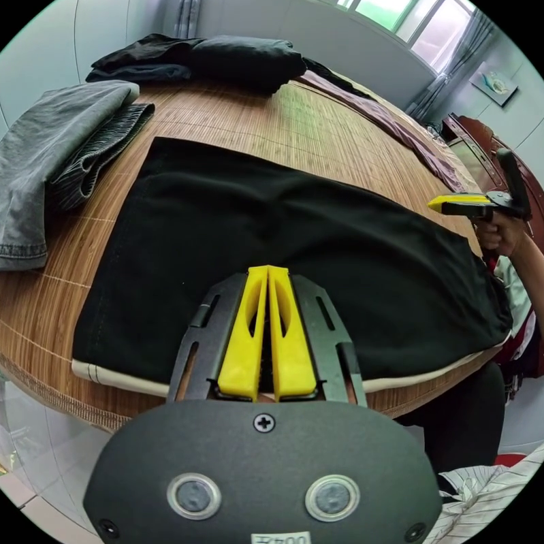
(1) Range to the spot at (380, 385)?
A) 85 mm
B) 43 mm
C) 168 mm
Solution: C) 168 mm
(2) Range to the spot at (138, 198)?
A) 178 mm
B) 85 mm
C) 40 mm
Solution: A) 178 mm
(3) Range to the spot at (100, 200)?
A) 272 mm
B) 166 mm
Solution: B) 166 mm
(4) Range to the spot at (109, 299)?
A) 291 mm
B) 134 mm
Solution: B) 134 mm
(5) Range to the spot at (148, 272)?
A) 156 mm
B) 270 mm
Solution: A) 156 mm
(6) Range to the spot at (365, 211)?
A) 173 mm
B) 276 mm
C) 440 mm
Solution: B) 276 mm
